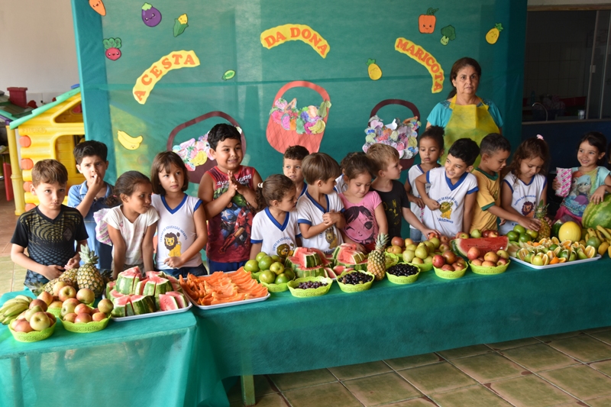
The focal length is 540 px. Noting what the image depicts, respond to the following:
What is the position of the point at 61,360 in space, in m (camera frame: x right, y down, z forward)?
(-1.12, 0.72, 2.46)

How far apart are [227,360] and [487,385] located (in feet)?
5.39

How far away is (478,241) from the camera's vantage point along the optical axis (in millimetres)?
3545

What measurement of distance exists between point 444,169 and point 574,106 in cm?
684

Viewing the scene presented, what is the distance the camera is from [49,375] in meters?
2.47

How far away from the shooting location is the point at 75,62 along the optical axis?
11484 millimetres

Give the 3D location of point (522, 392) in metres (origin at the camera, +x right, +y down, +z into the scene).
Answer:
(1.32, 1.14, 3.27)

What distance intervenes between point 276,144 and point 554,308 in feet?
11.1

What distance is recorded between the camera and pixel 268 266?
3271 mm

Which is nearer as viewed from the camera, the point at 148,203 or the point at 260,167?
the point at 148,203

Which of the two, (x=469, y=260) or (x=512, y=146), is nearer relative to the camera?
(x=469, y=260)

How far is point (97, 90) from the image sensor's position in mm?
5367

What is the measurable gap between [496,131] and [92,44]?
3.97 meters

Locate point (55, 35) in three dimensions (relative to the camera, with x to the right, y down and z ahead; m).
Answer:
(-5.22, -3.50, 11.24)

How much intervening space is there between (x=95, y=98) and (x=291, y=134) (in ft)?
6.69

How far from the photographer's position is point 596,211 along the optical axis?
420 cm

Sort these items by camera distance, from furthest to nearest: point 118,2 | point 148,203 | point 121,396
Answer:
point 118,2
point 148,203
point 121,396

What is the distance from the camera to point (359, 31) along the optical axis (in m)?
5.94

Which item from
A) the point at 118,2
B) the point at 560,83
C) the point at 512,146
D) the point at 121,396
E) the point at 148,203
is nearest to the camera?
the point at 121,396

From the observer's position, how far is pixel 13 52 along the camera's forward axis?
1118 cm

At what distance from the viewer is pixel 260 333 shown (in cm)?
293

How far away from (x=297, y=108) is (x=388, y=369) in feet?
10.6

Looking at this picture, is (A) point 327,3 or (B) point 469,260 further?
(A) point 327,3
